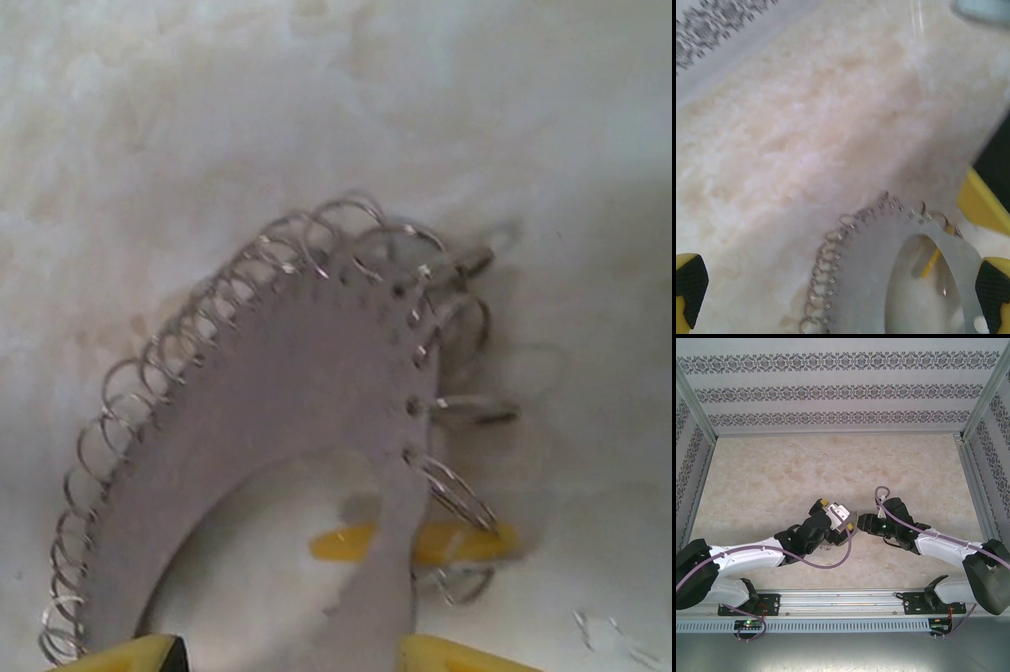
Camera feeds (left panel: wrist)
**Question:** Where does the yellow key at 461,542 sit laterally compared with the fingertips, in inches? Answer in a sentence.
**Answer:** The lateral shift required before the jaws line up with the yellow key at 461,542 is 1.4 inches right.

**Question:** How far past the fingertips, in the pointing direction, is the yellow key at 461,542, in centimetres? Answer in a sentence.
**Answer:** The fingertips would come level with the yellow key at 461,542 after a forward move of 4.5 centimetres.

